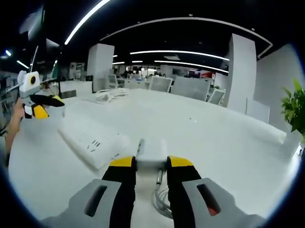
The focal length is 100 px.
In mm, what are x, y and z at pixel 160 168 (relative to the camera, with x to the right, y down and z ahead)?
(10, 63, 103)

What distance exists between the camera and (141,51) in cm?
420.2

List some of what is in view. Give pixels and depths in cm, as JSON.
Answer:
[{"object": "desk", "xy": [224, 142], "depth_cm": 24.5}]

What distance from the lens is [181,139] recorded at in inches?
10.06

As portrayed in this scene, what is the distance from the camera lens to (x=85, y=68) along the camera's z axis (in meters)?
4.05

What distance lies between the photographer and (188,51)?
11.527 ft

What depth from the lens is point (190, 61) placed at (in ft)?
12.98

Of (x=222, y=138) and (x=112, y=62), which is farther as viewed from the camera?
(x=112, y=62)

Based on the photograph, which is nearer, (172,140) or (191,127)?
(172,140)

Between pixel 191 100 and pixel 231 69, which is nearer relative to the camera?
pixel 191 100

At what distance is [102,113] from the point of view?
1.179 ft

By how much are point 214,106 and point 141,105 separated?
25.23 inches

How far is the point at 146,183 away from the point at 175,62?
4.99 meters

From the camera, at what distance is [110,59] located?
3976 mm

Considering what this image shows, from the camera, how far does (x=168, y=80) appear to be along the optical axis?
184.5 cm

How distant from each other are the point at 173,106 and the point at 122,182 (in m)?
0.53

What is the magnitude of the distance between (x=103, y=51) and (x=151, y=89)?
3.64 meters

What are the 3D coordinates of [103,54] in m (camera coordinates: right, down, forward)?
(-2.176, -2.687, 3.614)
